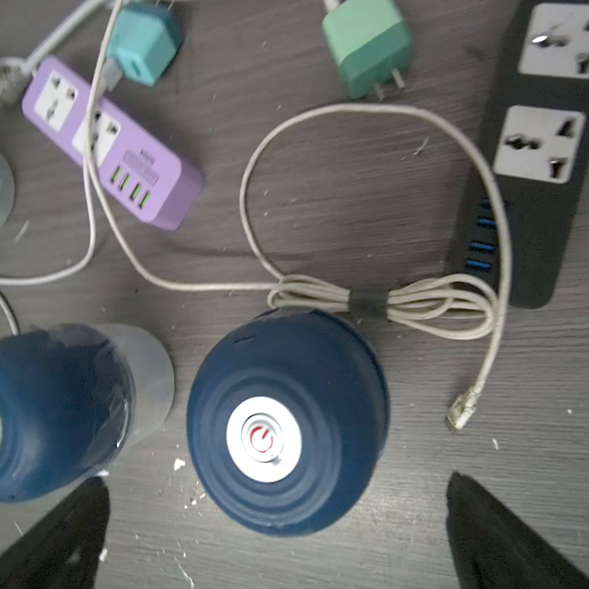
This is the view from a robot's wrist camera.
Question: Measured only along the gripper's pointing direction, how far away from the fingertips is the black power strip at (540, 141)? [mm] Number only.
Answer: 133

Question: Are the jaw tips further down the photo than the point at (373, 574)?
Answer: no

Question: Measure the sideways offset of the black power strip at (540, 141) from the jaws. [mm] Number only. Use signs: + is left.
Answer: -129

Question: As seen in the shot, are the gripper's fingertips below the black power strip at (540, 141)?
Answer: yes

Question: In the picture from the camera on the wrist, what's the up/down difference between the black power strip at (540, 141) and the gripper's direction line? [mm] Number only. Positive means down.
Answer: -69

